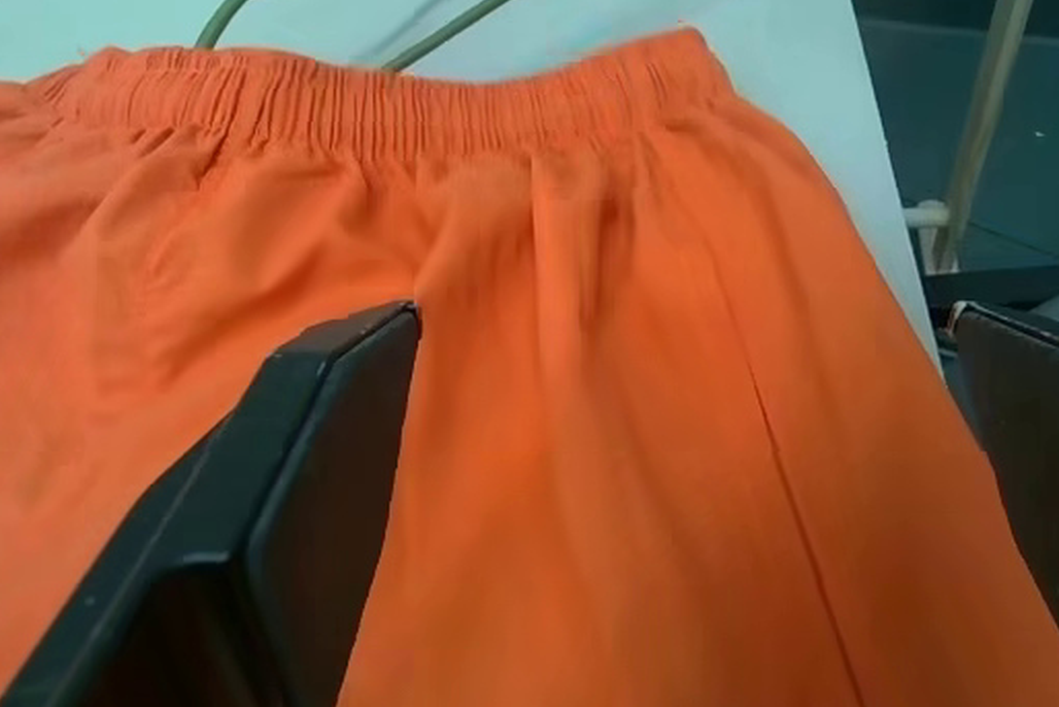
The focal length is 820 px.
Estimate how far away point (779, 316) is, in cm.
19.7
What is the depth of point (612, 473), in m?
0.17
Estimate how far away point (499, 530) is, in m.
0.17
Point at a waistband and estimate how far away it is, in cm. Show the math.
Position in the image: (248, 95)
Endpoints: (59, 112), (730, 88)
Size in pixels = √((730 - 59)² + (112 - 88)²) = 671 px
True size ≈ 20.3 cm
Depth = focal length × true size / size in pixels = 820 × 20.3 / 671 = 24.8 cm
